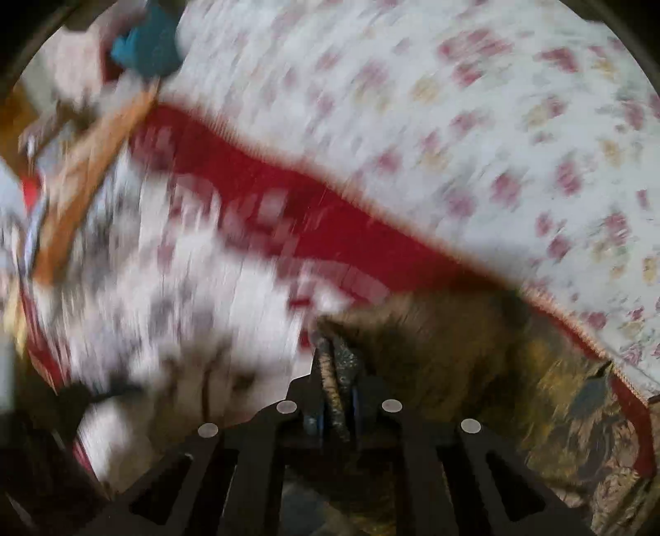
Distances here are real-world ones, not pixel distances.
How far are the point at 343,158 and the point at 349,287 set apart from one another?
0.139 meters

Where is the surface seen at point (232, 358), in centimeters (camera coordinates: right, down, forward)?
(-7.2, 4.8, 17.1)

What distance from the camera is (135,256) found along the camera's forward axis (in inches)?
10.03

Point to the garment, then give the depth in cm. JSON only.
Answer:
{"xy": [454, 351], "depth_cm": 14.0}

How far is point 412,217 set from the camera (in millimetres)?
227

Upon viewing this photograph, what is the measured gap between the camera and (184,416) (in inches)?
5.90

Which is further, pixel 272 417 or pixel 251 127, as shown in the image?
pixel 251 127

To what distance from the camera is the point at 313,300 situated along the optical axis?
19.1cm

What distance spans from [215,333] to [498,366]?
0.676ft

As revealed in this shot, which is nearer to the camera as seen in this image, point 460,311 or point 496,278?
point 460,311

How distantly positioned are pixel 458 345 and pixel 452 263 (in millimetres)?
95

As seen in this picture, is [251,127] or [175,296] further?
[251,127]

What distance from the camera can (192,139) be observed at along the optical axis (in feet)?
0.923

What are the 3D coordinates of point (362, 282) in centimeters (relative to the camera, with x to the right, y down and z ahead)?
(2.4, -0.7, 20.1)

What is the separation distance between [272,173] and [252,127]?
9.7cm

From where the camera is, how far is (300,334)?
177 millimetres

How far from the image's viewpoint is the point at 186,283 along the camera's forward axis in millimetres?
203

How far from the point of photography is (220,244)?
219 mm
